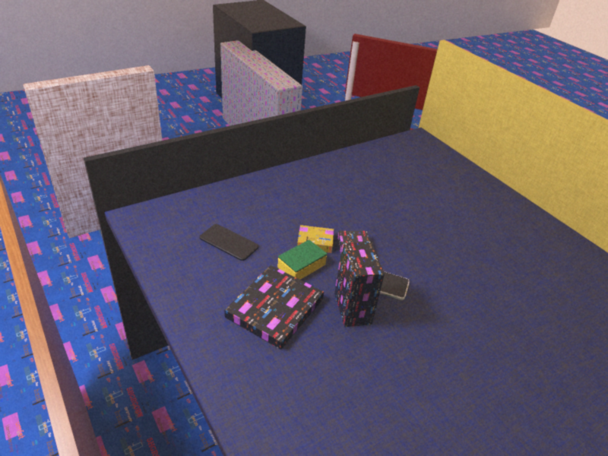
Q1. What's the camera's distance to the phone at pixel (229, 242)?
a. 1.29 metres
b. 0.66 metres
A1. a.

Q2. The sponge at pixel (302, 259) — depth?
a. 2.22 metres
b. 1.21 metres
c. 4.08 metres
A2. b.

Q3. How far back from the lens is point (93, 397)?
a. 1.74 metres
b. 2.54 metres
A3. a.

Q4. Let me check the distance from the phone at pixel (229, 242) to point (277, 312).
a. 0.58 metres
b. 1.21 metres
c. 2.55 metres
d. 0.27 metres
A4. d.

